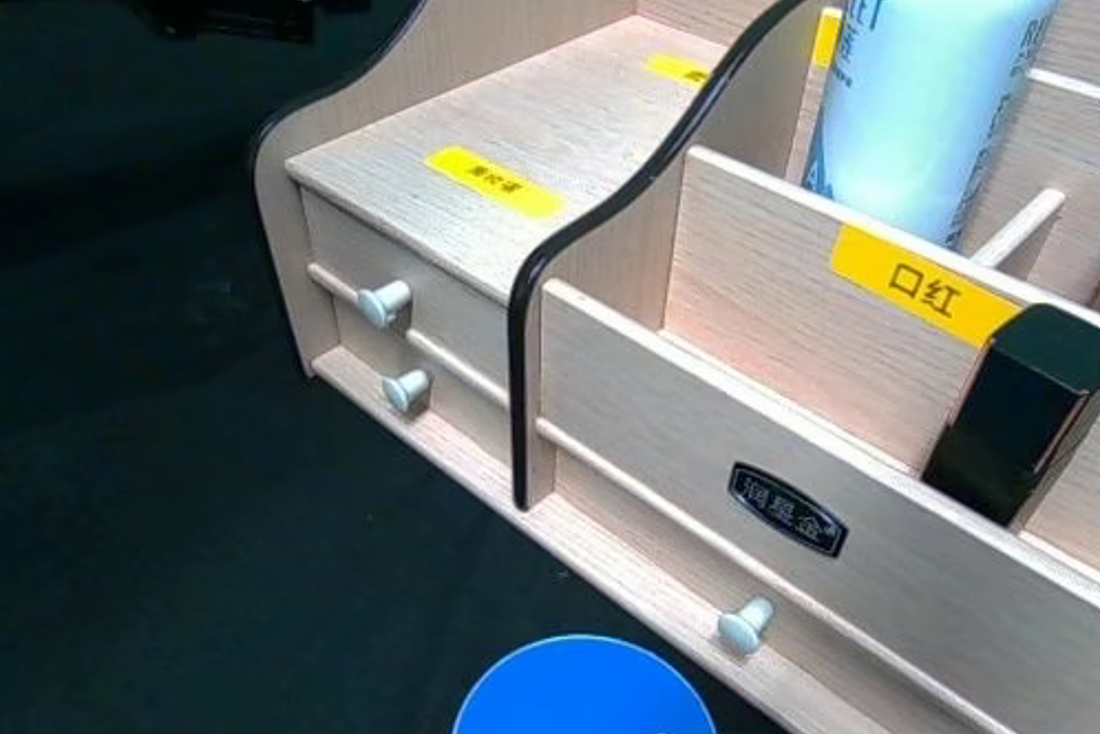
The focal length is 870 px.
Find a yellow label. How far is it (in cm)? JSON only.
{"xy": [919, 286], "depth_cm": 20.5}
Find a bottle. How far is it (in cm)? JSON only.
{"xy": [939, 40], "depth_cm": 18.3}
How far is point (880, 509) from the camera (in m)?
0.177
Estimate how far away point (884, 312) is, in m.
0.216
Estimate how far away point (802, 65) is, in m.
0.253
